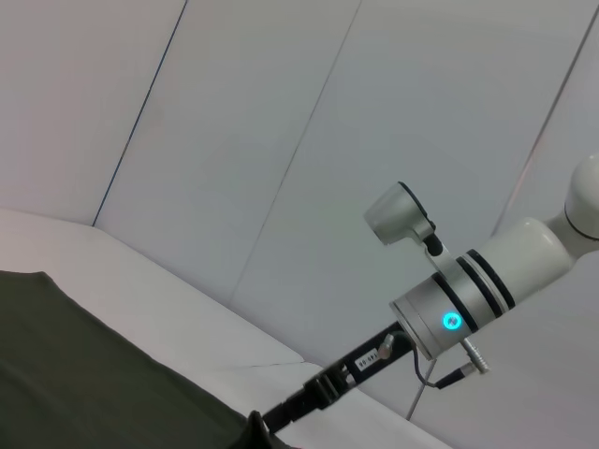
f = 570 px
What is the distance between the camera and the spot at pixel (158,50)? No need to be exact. 1163 millimetres
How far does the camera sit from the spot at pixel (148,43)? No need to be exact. 1135 millimetres
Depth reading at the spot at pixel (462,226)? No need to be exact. 871 millimetres
